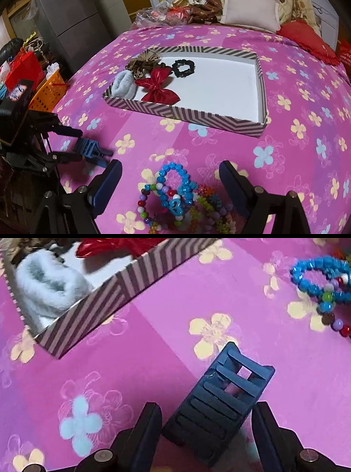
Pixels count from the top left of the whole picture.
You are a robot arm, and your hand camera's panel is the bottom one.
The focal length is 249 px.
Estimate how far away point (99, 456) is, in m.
0.072
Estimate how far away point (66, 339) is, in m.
0.171
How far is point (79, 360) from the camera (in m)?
0.179
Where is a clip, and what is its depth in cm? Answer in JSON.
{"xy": [217, 410], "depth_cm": 11.9}
